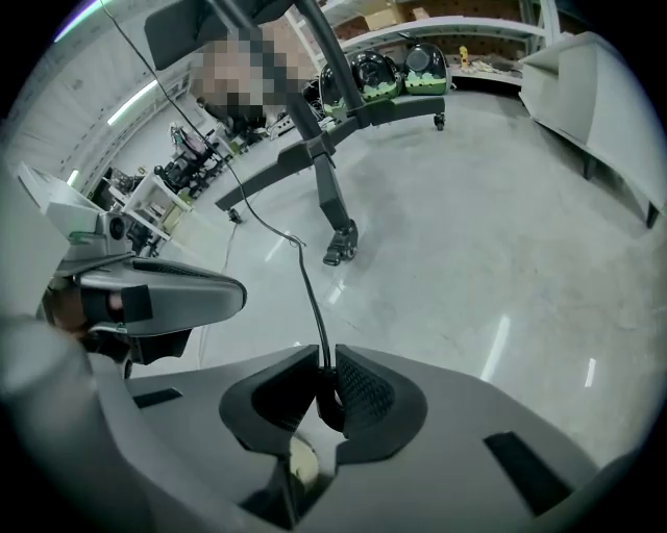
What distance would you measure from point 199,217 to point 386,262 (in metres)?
1.55

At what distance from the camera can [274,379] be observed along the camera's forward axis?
63mm

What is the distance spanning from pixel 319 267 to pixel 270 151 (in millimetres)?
1367

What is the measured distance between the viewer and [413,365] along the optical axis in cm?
6.8

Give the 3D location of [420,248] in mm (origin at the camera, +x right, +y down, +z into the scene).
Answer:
(144, -32, 233)

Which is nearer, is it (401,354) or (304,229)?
(401,354)

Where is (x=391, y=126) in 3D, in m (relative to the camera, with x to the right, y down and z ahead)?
(0.251, -0.588, 0.500)

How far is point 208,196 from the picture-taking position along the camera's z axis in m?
1.44

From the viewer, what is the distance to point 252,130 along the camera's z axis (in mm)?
1839

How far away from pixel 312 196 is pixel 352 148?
28.0 centimetres

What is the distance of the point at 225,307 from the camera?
9.5 centimetres

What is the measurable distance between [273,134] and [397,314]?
199.9cm

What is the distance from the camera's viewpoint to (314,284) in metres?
0.28

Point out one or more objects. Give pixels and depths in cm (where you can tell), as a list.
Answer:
- glossy pale grey floor [489, 228]
- thin black cable [309, 287]
- black metal screen stand [329, 198]: 18.8 cm

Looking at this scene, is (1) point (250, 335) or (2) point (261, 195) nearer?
(1) point (250, 335)

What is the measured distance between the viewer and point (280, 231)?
0.40 metres

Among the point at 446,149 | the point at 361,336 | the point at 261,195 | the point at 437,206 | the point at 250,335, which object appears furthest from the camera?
the point at 261,195

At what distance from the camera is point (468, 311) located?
0.541ft
